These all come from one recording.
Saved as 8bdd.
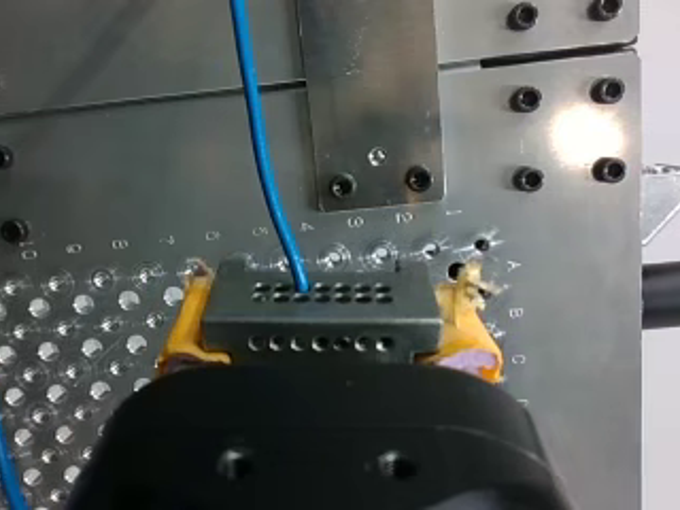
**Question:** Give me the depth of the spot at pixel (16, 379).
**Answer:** 28.3 cm.

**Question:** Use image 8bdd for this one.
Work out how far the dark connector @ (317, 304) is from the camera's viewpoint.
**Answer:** 11.7 cm.

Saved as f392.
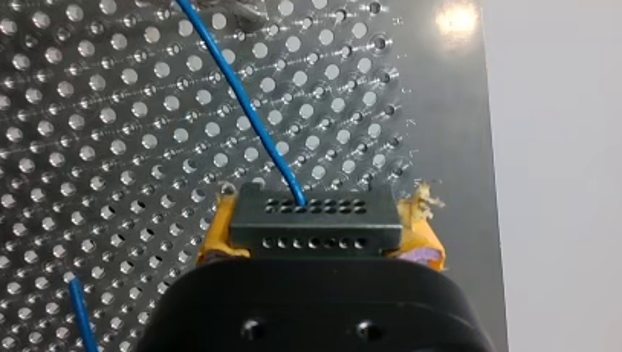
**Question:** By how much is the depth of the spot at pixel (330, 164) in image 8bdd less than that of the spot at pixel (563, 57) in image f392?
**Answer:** 3.9 cm.

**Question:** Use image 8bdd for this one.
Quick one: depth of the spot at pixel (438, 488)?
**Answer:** 6.9 cm.

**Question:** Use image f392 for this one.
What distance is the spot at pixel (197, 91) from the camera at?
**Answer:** 28.3 cm.

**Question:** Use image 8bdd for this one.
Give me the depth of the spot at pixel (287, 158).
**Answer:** 25.8 cm.

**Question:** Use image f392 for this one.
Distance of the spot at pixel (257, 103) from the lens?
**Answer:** 28.6 cm.

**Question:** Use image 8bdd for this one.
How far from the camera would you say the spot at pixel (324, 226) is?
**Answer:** 26.3 cm.

